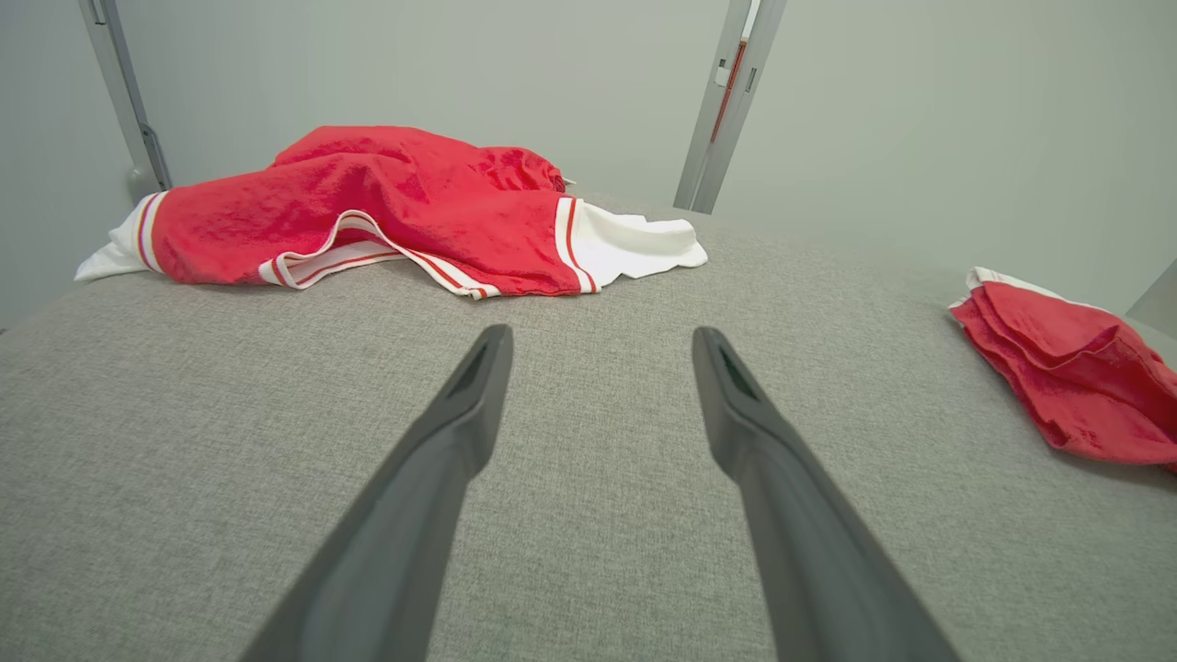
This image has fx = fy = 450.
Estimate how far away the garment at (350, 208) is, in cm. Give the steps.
Actual size ≈ 37.0 cm
Opposite edges: (144, 199), (690, 224)
Size in the image = √((690 − 144)² + (224 − 199)²) = 547 px
Distance = focal length × actual size ÷ size in the image = 450 × 37.0 ÷ 547 = 30.4 cm
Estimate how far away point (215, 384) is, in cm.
21.0
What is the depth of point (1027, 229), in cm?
80.6
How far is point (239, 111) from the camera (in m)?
0.79
